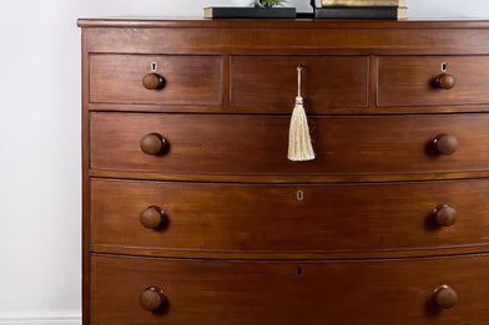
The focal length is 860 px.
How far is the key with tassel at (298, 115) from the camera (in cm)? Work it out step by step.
Opposite edges: (300, 65), (299, 161)
Real span ~ 23.0 cm
Apparent span = sqrt((300 - 299)**2 + (161 - 65)**2) = 96 px
Distance from the camera = focal length * real span / apparent span = 860 * 23.0 / 96 = 206.0 cm
